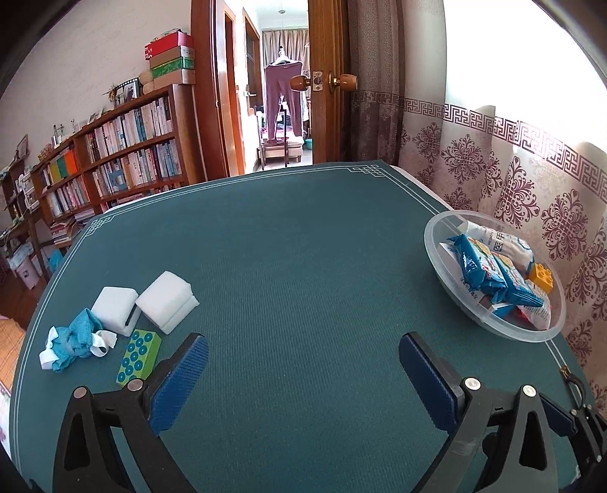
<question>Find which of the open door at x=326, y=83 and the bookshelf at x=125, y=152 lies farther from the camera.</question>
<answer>The bookshelf.</answer>
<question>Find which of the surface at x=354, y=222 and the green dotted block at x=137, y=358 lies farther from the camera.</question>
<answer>The surface at x=354, y=222.</answer>
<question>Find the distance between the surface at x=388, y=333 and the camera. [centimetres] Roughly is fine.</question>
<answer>~19cm.</answer>
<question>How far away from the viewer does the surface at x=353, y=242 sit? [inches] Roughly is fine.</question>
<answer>~11in.</answer>
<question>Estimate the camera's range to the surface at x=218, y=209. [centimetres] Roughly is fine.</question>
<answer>~37cm.</answer>
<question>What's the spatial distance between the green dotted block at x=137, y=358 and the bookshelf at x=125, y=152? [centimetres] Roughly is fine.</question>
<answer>~137cm.</answer>
